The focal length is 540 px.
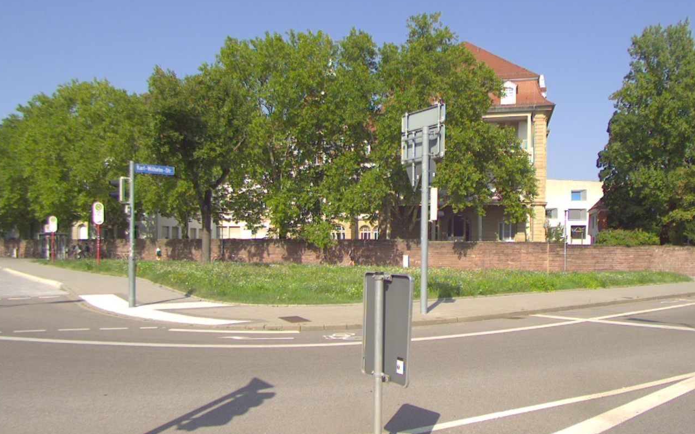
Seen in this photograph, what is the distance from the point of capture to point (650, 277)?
27.9m

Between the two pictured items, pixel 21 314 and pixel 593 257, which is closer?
pixel 21 314

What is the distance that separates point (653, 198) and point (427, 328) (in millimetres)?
62295

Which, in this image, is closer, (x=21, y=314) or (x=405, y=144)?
(x=21, y=314)

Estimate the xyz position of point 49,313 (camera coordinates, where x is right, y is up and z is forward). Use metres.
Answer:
(-6.51, -2.03, 11.99)

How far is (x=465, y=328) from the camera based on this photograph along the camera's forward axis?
38.3 feet

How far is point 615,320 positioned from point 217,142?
20156 millimetres

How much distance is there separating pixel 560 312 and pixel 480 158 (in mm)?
27843

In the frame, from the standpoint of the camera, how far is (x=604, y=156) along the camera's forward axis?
236 feet

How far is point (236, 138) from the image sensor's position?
30.8 metres

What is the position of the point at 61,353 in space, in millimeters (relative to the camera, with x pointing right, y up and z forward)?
(-4131, -1899, 7893)

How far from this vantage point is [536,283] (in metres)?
20.9

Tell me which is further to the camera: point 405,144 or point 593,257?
point 593,257

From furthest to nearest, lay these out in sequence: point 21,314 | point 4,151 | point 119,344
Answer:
point 4,151
point 21,314
point 119,344

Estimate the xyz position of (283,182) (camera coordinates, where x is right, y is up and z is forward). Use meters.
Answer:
(-5.05, 2.59, 43.51)

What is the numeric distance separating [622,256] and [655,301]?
78.0ft

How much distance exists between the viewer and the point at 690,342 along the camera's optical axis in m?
9.42

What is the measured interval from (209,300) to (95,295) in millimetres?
3416

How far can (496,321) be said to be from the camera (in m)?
12.6

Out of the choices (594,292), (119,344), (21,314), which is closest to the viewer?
(119,344)

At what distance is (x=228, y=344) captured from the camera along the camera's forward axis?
355 inches

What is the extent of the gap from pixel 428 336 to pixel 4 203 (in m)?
60.7

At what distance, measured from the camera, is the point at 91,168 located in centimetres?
4840
